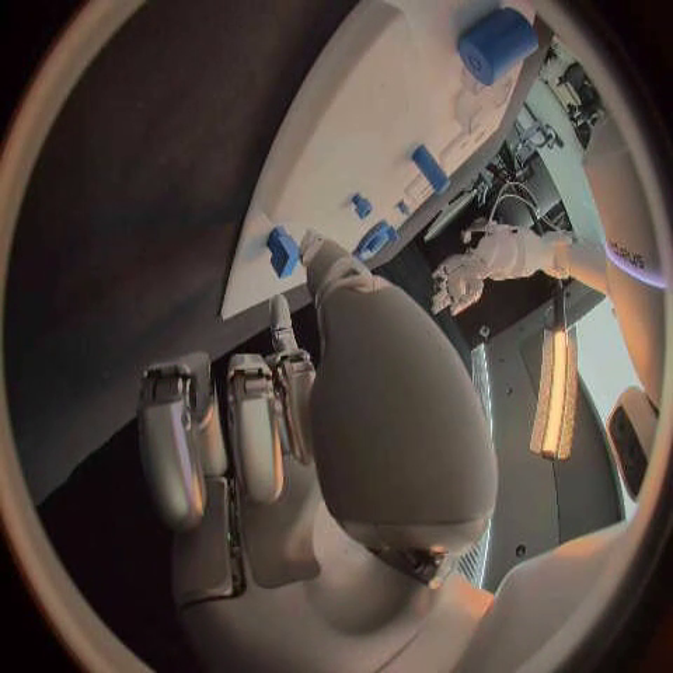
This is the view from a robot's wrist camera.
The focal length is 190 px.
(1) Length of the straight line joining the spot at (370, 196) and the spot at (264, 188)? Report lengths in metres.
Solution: 0.12
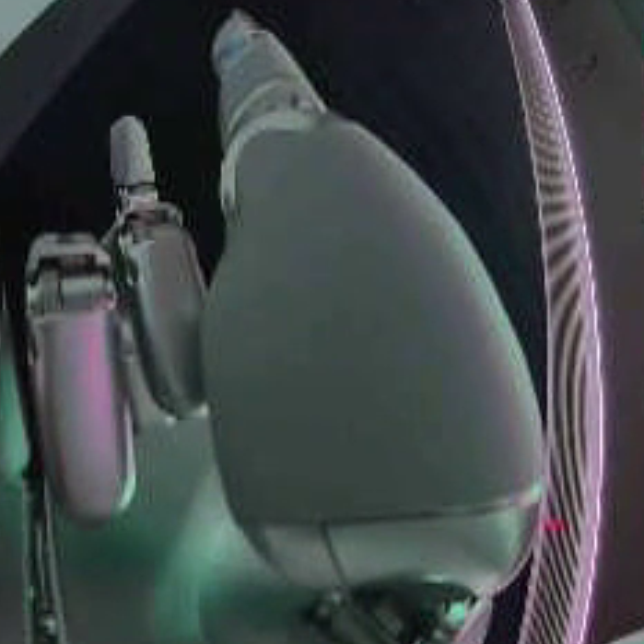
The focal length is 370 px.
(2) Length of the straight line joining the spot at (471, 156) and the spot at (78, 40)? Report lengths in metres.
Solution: 1.40
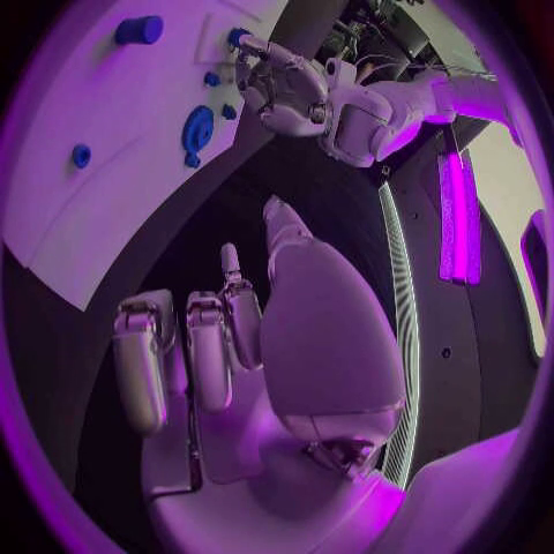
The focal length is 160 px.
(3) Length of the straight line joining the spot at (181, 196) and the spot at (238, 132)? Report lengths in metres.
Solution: 0.20
